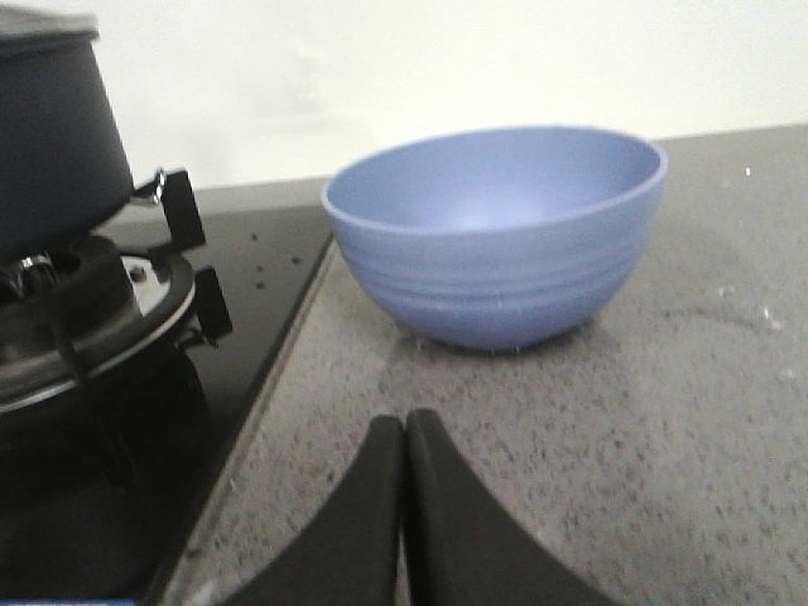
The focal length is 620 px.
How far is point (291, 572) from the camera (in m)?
0.07
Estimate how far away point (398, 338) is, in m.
0.30
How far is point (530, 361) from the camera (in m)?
0.27
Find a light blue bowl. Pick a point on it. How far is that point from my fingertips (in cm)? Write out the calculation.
Where the fingertips would meet: at (412, 457), depth ≈ 11.7 cm
Light blue bowl: at (489, 239), depth ≈ 21.1 cm
Ahead = object depth - fingertip depth = 21.1 - 11.7 = 9.4 cm
Right of the fingertips ≈ 2.7 cm
Down from the fingertips ≈ -4.9 cm
Distance = sqrt(ahead^2 + right^2 + down^2) = sqrt(9.4^2 + 2.7^2 + (-4.9)^2) = 10.9 cm
